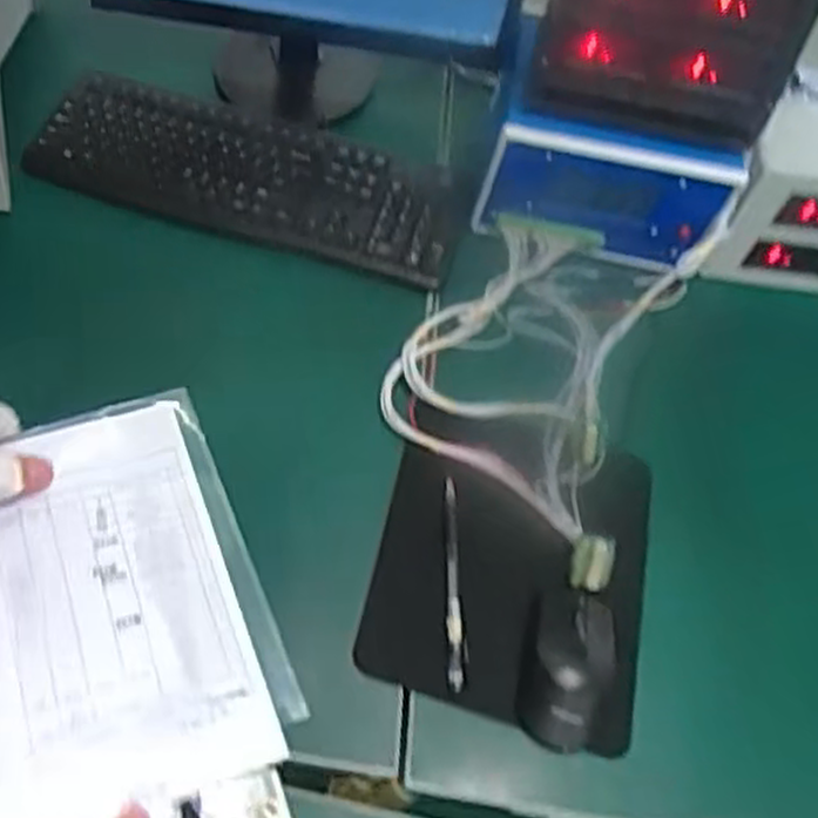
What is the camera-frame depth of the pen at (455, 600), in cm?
68.6
